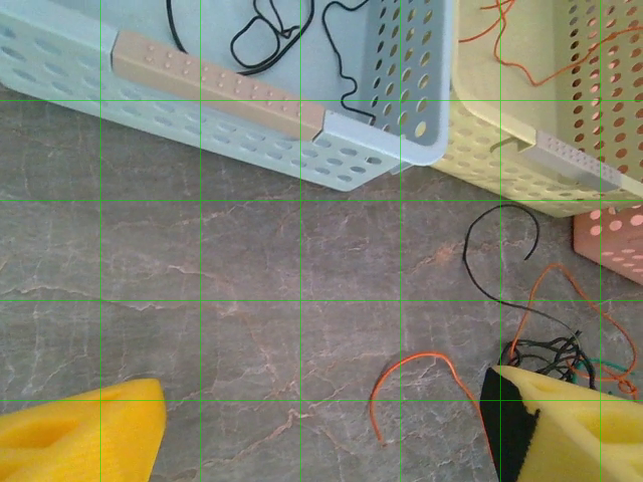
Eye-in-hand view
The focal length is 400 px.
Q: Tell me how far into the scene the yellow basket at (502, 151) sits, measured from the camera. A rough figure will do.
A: ~248 mm
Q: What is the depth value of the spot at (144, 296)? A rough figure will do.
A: ~197 mm
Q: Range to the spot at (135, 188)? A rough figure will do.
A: ~205 mm
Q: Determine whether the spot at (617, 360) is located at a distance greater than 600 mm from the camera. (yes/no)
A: no
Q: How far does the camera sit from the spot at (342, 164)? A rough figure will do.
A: ~213 mm
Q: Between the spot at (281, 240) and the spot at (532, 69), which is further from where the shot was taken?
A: the spot at (532, 69)
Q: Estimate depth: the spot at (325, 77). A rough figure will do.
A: ~268 mm
